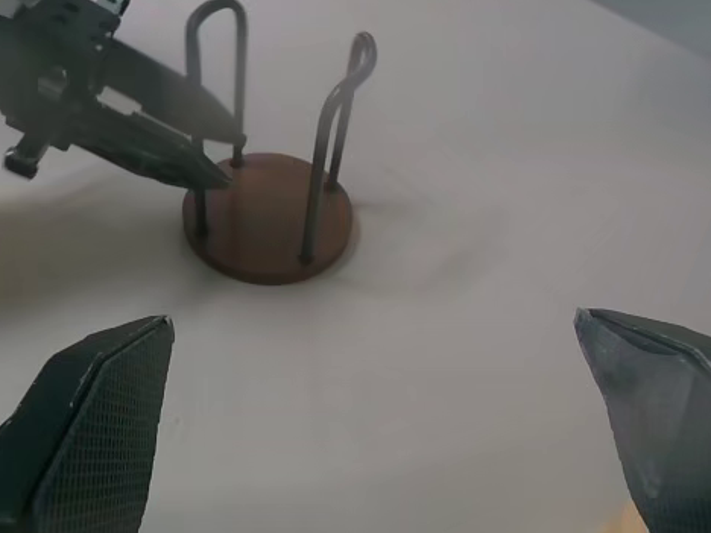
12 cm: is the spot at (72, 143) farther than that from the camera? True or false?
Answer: True.
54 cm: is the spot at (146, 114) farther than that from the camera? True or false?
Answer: False.
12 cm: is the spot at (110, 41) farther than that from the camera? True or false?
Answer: True.
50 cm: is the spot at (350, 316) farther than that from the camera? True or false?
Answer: False.
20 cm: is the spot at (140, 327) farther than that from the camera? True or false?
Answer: False.
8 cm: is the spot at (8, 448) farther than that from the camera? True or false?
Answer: False.
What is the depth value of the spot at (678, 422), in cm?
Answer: Approx. 7.7 cm.
